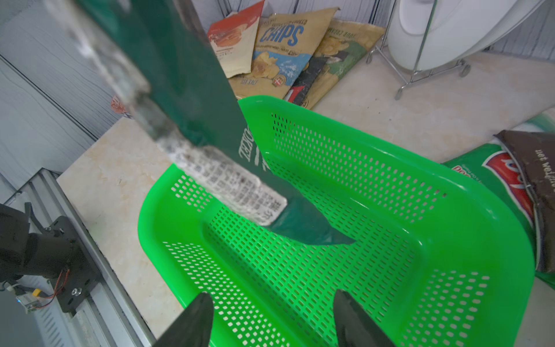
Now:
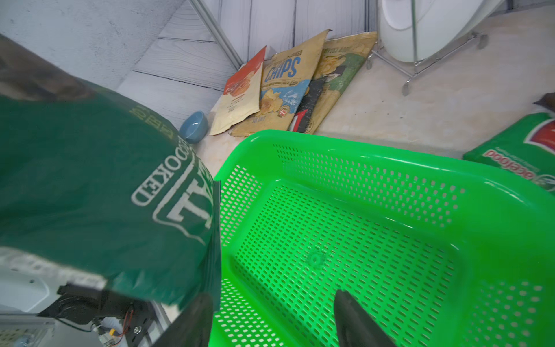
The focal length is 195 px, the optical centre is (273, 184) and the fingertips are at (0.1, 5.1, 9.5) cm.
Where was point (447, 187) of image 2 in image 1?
[432, 190]
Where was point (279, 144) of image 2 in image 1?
[279, 115]
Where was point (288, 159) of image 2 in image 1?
[283, 133]
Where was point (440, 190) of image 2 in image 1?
[425, 191]
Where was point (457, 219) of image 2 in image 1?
[427, 218]
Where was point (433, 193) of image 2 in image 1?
[418, 193]
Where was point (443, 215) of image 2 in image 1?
[417, 213]
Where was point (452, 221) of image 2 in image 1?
[422, 219]
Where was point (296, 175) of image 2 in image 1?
[286, 151]
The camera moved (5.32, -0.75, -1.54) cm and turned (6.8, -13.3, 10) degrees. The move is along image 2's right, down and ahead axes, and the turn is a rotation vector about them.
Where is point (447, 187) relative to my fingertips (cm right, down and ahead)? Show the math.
Match in image 1: (432, 190)
Lens distortion: small
Corrected for the turn = (432, 190) rotated by (-6.8, 13.3, -10) degrees = (528, 178)
Disparity in x = 528 − 447 = 81 px
Pixels from centre = 528 − 273 = 255 px
Depth = (focal length × move right − pixels from centre × move ahead) / disparity = (195 × 5.32 − 255 × (-1.54)) / 81 = (1037.4 − (-392.7)) / 81 = 1430.1 / 81 = 17.7 cm
Right of the camera = (x − centre x) × depth / focal length = (447 − 273) × 17.7 / 195 = 15.8 cm
Down from the camera = (y − centre y) × depth / focal length = (187 − 184) × 17.7 / 195 = 0.3 cm
From the fingertips = (right, down, depth) − fingertips = (15.8, 0.3, 17.7) − (0.1, 5.1, 9.5) = (15.7, -4.8, 8.2) cm
Between the fingers? no
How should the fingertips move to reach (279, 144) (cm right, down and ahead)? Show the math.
Match in image 1: (279, 115)
Lens distortion: small
Corrected for the turn = (279, 115) rotated by (-6.8, 13.3, -10) degrees = (314, 135)
Disparity in x = 314 − 279 = 35 px
Pixels from centre = 314 − 273 = 41 px
Depth = (focal length × move right − pixels from centre × move ahead) / disparity = (195 × 5.32 − 41 × (-1.54)) / 35 = (1037.4 − (-63.14)) / 35 = 1100.54 / 35 = 31.4 cm
Right of the camera ≈ 0.9 cm
Down from the camera ≈ -6.1 cm
From the fingertips = (right, down, depth) − fingertips = (0.9, -6.1, 31.4) − (0.1, 5.1, 9.5) = (0.8, -11.2, 21.9) cm
Between the fingers? no
